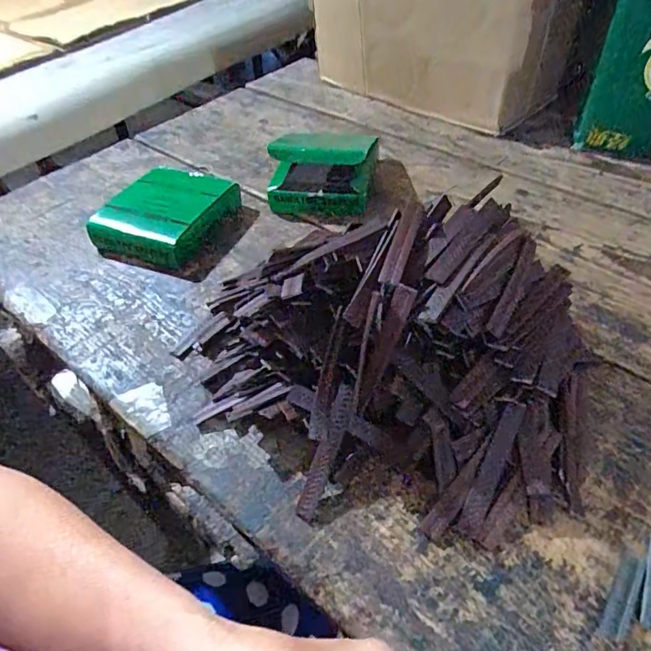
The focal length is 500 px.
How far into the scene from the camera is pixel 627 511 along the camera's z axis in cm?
32.0

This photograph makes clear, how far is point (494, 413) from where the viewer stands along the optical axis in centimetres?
33.9

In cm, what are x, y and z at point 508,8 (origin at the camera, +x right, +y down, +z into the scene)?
(21.5, -37.3, 58.8)

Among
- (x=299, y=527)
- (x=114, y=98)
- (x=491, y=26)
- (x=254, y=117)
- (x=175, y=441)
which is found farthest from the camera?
(x=114, y=98)

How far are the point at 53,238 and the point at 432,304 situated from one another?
0.464 m

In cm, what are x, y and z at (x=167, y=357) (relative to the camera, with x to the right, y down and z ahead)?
(-13.8, 2.8, 43.6)

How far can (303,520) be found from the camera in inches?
13.03

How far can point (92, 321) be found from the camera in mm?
477

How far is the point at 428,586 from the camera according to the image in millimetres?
300

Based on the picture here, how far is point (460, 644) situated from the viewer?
27.9cm

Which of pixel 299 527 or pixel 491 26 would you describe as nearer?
pixel 299 527

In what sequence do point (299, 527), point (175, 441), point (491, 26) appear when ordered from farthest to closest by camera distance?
point (491, 26) → point (175, 441) → point (299, 527)

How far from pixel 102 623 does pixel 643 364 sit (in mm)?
411

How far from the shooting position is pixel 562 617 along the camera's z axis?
11.14 inches

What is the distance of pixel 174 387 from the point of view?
0.414m

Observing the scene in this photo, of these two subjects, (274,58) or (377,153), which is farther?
(274,58)

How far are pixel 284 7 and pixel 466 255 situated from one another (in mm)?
1141

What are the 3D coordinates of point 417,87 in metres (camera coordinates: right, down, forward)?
(0.131, -0.338, 0.711)

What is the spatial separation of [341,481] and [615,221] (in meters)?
0.414

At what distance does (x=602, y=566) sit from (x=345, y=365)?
196 mm

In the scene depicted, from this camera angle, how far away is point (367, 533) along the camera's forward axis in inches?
12.76

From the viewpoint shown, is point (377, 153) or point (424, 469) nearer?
point (424, 469)

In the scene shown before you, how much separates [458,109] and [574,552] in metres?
0.561
